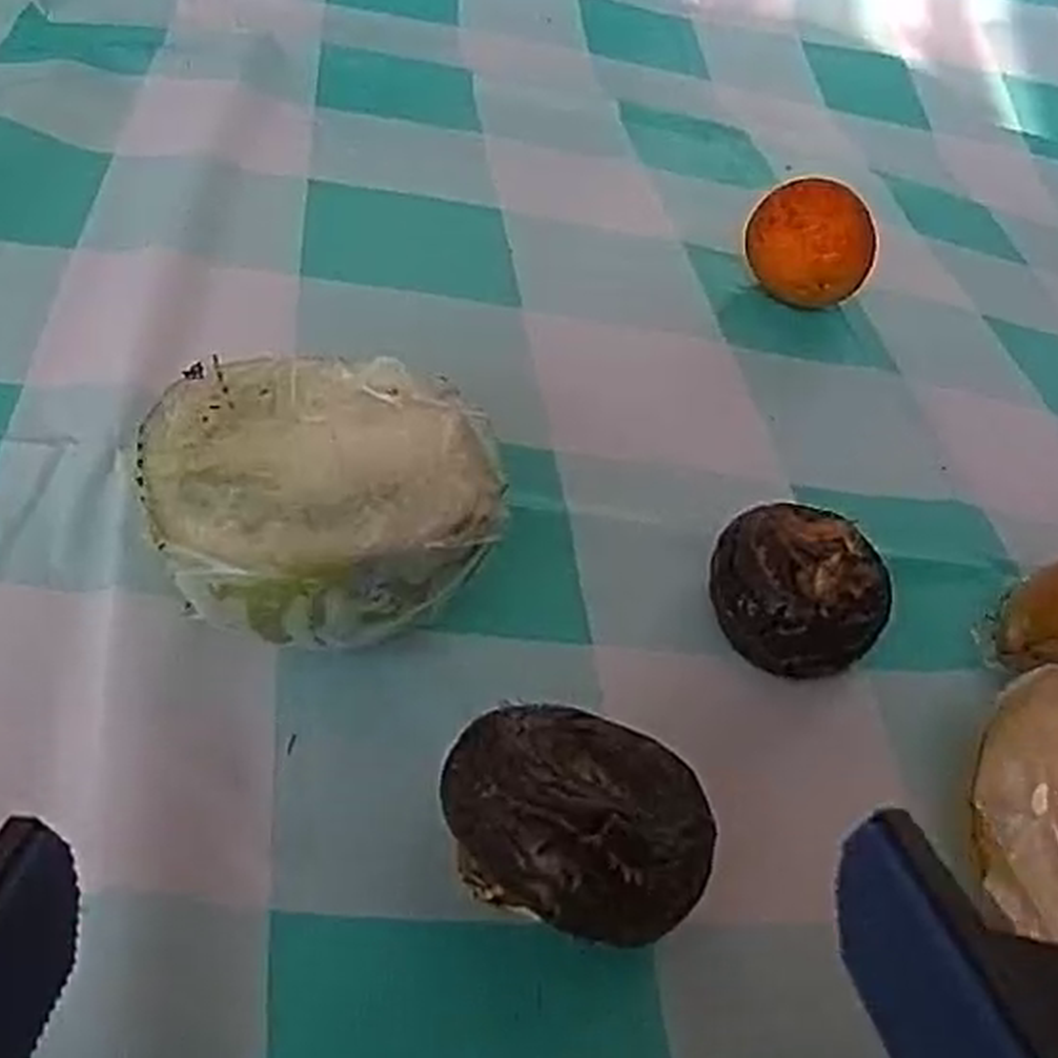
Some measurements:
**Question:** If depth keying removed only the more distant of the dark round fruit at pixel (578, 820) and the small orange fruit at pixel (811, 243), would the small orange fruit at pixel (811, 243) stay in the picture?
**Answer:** no

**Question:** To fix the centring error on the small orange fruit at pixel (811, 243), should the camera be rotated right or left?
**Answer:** right

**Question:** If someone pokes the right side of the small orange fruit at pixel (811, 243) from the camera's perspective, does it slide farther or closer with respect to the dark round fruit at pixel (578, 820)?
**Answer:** closer

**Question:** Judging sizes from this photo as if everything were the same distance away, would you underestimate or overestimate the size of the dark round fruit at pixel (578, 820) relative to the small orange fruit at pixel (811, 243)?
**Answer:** overestimate

